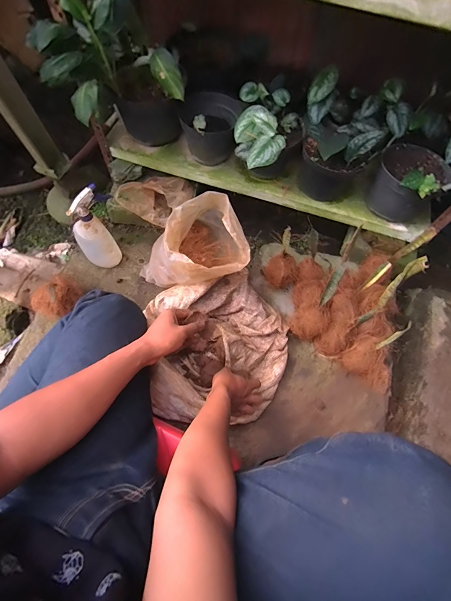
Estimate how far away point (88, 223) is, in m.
0.775
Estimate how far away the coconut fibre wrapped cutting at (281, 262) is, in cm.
85.4
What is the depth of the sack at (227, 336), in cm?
75.8
